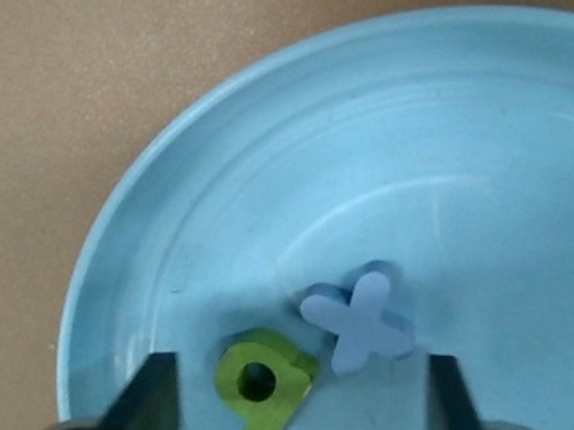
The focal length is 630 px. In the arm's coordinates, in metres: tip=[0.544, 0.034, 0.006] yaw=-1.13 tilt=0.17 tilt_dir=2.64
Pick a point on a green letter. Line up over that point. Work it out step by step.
Green letter: at (262, 383)
Going straight down, the gripper lands at: (300, 405)
Gap right in the image ≈ -0.012 m
Gap up in the image ≈ 0.002 m
Image right, in the arm's axes = (cos(yaw), sin(yaw)) = (cos(-1.13), sin(-1.13)) = (0.427, -0.904)
Image up, in the arm's axes = (-sin(yaw), cos(yaw)) = (0.904, 0.427)
Move = gap right × image right + gap up × image up = -0.012 × (0.427, -0.904) + 0.002 × (0.904, 0.427) = (-0.003, 0.012) m
Goal = tip + move = (0.544, 0.034) + (-0.003, 0.012) = (0.541, 0.046) m
Length of the move = √((-0.003)² + 0.012²) = 0.012 m
Already lined up (within 0.02 m)? 0.012 < 0.02, so yes
